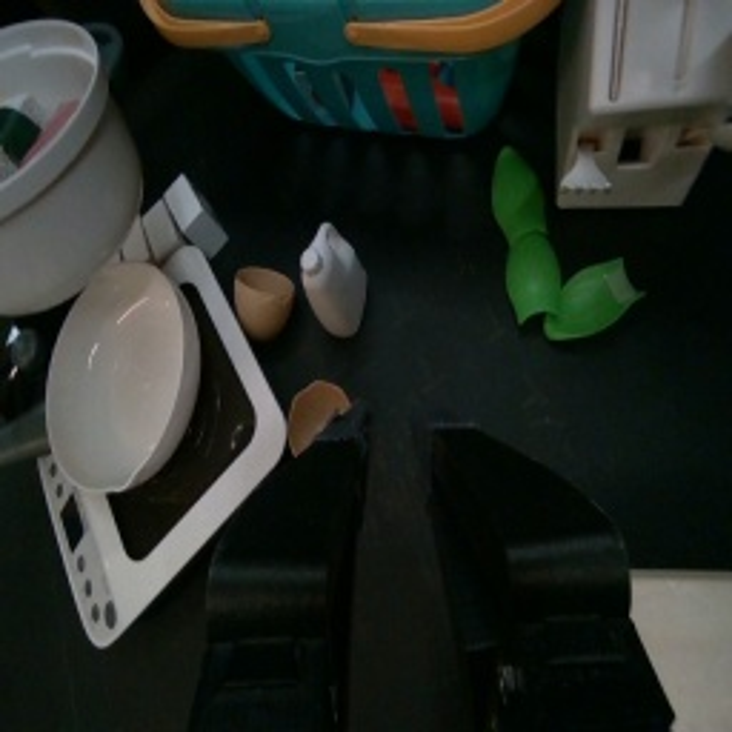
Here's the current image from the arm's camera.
| Euclidean the surface at (x=596, y=584)–the surface at (x=507, y=95) | 31.7 cm |
| depth excess of the surface at (x=327, y=487) over the surface at (x=596, y=584) | 2.0 cm |
| lens-to-surface at (x=507, y=95) distance | 32.8 cm |
| farthest of the surface at (x=393, y=127) and the surface at (x=247, y=647) | The surface at (x=393, y=127) |
| the surface at (x=27, y=87) observed depth | 27.9 cm |
| the surface at (x=112, y=436) observed depth | 29.5 cm |
